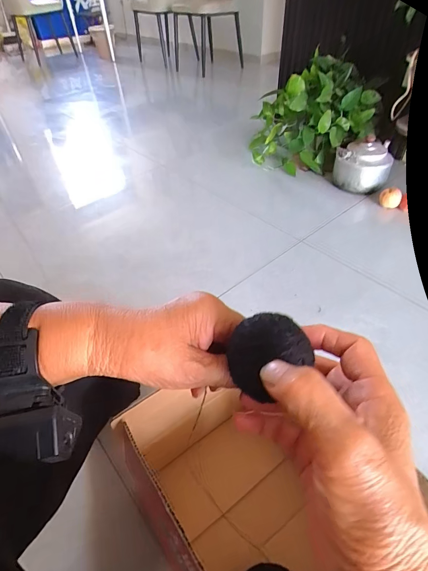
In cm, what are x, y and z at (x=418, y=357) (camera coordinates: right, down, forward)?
(45.7, 16.1, 71.6)

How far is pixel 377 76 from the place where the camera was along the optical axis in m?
1.38

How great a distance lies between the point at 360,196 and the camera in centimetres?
124.6

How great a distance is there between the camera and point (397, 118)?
1.24 metres

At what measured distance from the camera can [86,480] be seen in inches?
23.16

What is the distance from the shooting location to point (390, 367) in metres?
0.72

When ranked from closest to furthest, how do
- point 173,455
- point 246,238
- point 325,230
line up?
point 173,455
point 325,230
point 246,238

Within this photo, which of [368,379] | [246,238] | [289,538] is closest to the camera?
[368,379]

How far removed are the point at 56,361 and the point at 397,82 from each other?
1682 millimetres

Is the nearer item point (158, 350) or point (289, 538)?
point (158, 350)

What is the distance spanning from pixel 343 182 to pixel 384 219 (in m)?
0.22

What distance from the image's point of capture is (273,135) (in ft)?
4.71

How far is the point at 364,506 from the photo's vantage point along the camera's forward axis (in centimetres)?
13.1

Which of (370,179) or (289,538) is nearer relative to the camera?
(289,538)

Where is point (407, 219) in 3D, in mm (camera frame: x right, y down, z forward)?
(667, -227, 1106)

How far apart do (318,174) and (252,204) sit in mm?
300

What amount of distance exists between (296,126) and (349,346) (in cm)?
142.9

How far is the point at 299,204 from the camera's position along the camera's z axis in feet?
4.49

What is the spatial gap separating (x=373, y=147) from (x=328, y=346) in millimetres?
1213

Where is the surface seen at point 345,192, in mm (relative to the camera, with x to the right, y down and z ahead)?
(526, -371, 1285)

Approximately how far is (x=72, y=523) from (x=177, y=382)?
53.6 centimetres

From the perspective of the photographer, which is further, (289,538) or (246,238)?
(246,238)

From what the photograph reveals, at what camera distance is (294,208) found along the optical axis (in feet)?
4.53
